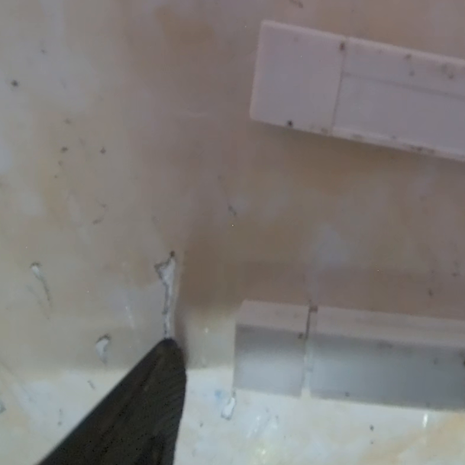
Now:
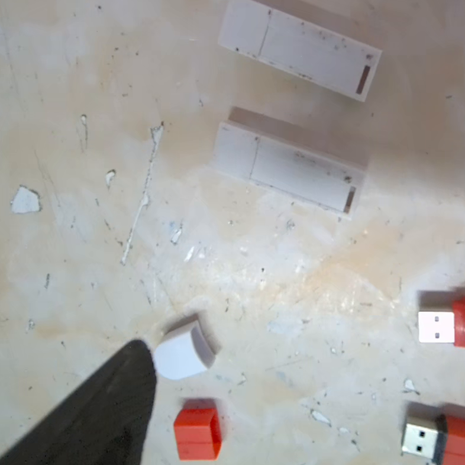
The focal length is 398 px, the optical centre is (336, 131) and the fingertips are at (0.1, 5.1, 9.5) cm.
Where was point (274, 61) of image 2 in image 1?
[361, 132]
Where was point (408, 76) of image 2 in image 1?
out of view
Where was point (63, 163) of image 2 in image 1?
[20, 340]
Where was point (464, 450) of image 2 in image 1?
out of view
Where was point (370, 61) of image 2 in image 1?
out of view
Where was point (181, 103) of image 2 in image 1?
[198, 218]
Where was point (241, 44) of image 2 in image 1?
[296, 113]
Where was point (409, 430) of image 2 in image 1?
out of view
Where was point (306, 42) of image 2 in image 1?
[419, 90]
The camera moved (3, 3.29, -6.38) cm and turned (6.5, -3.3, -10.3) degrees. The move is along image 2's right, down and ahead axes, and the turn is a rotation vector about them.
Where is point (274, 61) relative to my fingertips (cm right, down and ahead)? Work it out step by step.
Same point in image 1: (361, 132)
Lens distortion: small
With the camera's turn undone = (361, 132) rotated by (-6.5, 3.3, 10.3) degrees = (380, 184)
Shift in y = 184 - 61 = 123 px
Pixels from centre = 184 - 131 = 53 px
Depth = (focal length * move down - pixels from centre * move ahead) / shift = (398 * 3.29 - 53 * (-6.38)) / 123 = (1309.42 - (-338.14)) / 123 = 1647.56 / 123 = 13.4 cm
Right of the camera ~ -2.1 cm
Down from the camera ~ -2.2 cm
From the fingertips = (right, down, depth) - fingertips = (-2.1, -2.2, 13.4) - (0.1, 5.1, 9.5) = (-2.2, -7.3, 3.9) cm
Between the fingers? no
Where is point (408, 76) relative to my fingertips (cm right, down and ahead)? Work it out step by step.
Same point in image 1: out of view, so can't triangulate
Estimated depth ~ 14.2 cm
Right of the camera ~ 2.6 cm
Down from the camera ~ -1.8 cm
From the fingertips = (right, down, depth) - fingertips = (2.6, -1.8, 14.2) - (0.1, 5.1, 9.5) = (2.5, -6.9, 4.7) cm
Between the fingers? no
